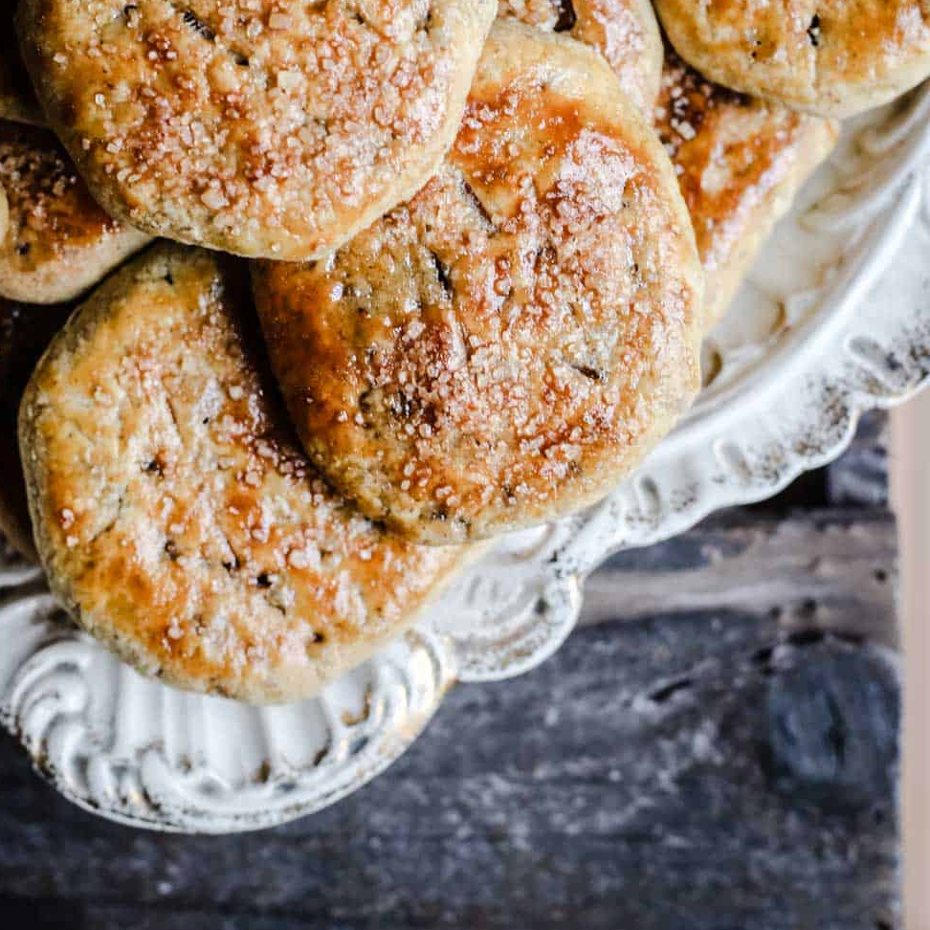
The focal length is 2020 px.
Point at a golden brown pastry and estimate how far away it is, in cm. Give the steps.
Position in the image: (501, 311)
Opposite edges: (378, 518), (626, 99)
Apparent size = √((626 - 378)² + (518 - 99)²) = 487 px
True size ≈ 7.3 cm
Depth = focal length × true size / apparent size = 2020 × 7.3 / 487 = 30.3 cm
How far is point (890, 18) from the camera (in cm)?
31.7
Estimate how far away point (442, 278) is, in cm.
30.1
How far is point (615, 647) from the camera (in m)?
0.386
